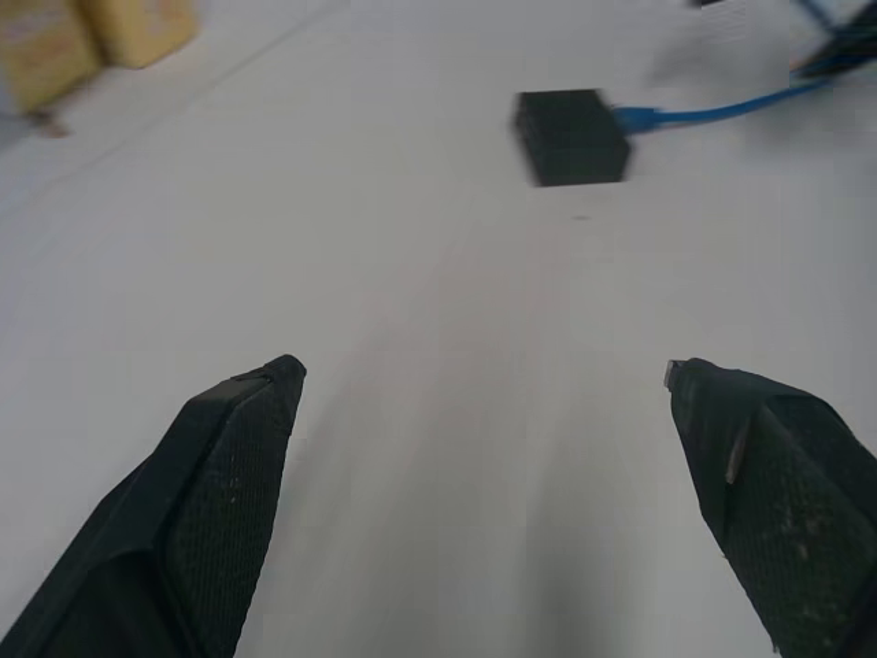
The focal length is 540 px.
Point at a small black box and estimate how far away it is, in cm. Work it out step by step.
Pixel: (573, 140)
Edge pixels: (520, 140), (624, 134)
Span in pixels = √((624 − 520)² + (140 − 134)²) = 104 px
Real span ≈ 4.8 cm
Distance = focal length × real span / span in pixels = 540 × 4.8 / 104 = 24.9 cm
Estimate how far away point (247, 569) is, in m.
0.075
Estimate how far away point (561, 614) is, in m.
0.132
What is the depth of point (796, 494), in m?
0.065
